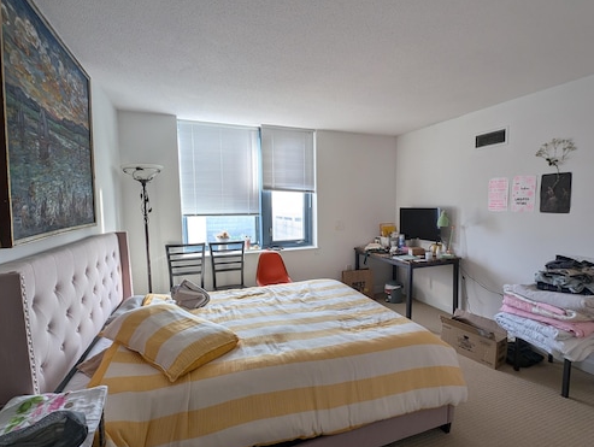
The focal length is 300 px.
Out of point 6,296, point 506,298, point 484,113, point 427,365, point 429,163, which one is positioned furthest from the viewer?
point 429,163

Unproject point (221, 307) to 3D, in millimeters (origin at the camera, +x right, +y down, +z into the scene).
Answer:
(-588, 666, 2338)

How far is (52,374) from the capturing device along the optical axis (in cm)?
133

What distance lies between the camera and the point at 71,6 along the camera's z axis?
1.60 meters

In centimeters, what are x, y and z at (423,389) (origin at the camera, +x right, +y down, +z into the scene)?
(72, 94, 164)

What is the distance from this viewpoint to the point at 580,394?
2.17m

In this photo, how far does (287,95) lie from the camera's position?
112 inches

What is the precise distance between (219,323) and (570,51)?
9.88 feet

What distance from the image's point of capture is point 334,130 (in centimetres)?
424

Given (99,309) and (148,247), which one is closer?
(99,309)

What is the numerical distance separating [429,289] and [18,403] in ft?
13.8

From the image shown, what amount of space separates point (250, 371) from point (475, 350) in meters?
2.30

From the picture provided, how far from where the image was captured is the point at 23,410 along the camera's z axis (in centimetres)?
95

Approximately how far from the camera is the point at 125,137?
3.41 meters

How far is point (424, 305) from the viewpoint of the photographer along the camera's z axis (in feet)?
13.5

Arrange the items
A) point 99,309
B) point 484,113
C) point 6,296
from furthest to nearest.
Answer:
point 484,113 > point 99,309 > point 6,296

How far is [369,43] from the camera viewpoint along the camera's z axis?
1912mm

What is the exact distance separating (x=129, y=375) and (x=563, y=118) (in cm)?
367

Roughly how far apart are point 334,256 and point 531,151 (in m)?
2.59

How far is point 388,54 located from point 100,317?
263 centimetres

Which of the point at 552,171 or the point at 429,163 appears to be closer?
the point at 552,171

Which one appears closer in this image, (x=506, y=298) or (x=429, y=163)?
(x=506, y=298)

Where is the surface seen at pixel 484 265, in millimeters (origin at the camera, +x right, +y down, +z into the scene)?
(2112, 478, 3258)
